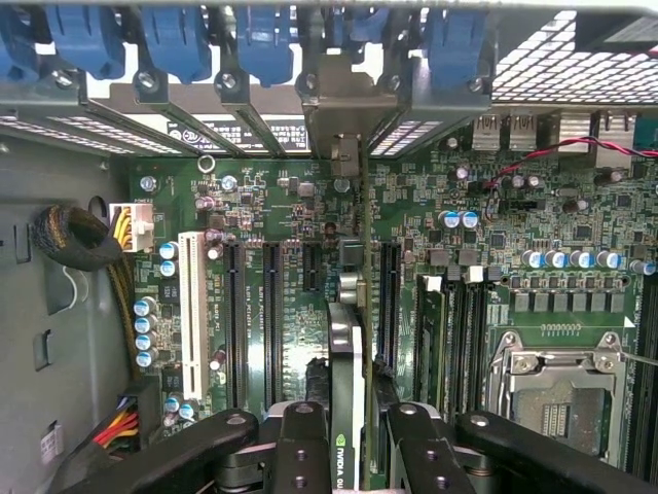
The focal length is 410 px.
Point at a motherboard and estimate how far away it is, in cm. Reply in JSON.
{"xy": [504, 306], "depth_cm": 21.8}
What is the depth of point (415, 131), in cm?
13.1
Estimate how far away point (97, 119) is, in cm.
11.9
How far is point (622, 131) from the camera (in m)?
0.180
